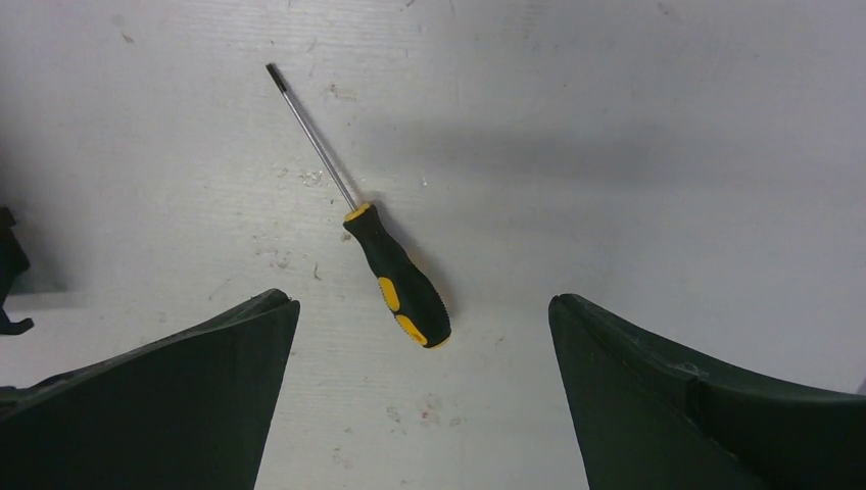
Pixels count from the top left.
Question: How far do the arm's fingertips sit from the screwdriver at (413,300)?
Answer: The gap is 7.4 centimetres.

